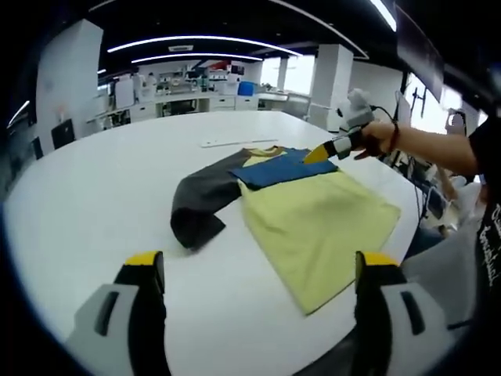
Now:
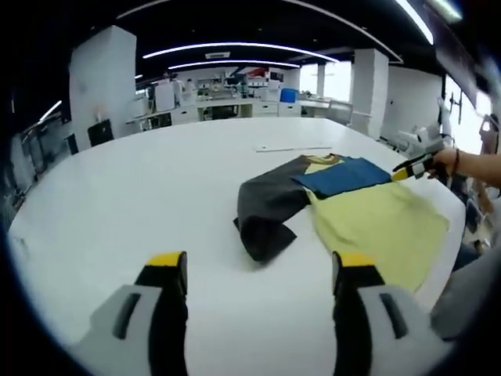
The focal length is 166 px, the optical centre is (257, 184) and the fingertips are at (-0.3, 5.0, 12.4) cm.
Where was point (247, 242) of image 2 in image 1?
[177, 231]
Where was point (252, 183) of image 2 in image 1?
[191, 178]
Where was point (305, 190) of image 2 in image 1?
[238, 182]
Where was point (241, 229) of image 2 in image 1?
[171, 220]
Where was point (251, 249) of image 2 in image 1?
[181, 237]
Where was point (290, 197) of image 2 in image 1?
[224, 189]
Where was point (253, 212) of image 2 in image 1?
[185, 205]
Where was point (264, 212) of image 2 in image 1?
[196, 204]
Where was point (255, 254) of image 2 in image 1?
[185, 242]
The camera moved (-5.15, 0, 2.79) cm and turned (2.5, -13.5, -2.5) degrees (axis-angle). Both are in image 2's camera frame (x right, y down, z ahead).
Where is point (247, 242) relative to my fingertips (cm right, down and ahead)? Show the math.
In image 1: (177, 231)
Lens distortion: too large to triangulate
Depth by eye ~ 19.3 cm
Right of the camera ~ -1.3 cm
Down from the camera ~ 7.0 cm
From the fingertips = (right, down, depth) - fingertips = (-1.3, 7.0, 19.3) - (-0.3, 5.0, 12.4) = (-1.0, 2.0, 6.9) cm
Is that point where the fingertips would close? no
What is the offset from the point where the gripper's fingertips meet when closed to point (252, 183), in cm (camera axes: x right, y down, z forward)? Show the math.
In image 1: (191, 178)
Lens distortion: too large to triangulate
Depth by eye ~ 34.2 cm
Right of the camera = (x - centre x) * depth / focal length = (252 - 257) * 34.2 / 166 = -1.0 cm
Down from the camera = (y - centre y) * depth / focal length = (183 - 184) * 34.2 / 166 = -0.2 cm
From the fingertips = (right, down, depth) - fingertips = (-1.0, -0.2, 34.2) - (-0.3, 5.0, 12.4) = (-0.7, -5.2, 21.8) cm
Is that point where the fingertips would close? no
